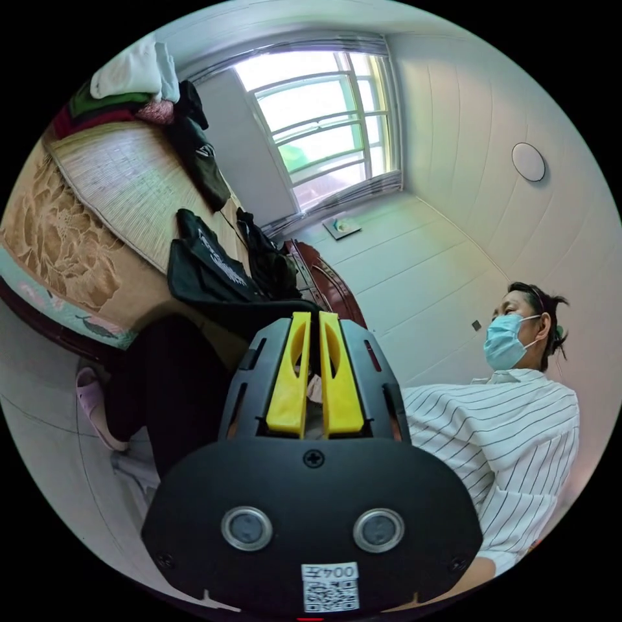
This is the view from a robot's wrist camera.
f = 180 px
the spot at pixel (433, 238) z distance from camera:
2.32 m.
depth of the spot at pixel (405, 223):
2.57 m.
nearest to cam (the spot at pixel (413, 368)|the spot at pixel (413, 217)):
The spot at pixel (413, 368).
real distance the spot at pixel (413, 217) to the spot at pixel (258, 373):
3.51 m.
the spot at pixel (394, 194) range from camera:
2.94 m.
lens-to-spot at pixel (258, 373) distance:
0.08 m.
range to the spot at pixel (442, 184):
2.02 m.
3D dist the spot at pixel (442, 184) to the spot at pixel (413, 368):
2.87 m.
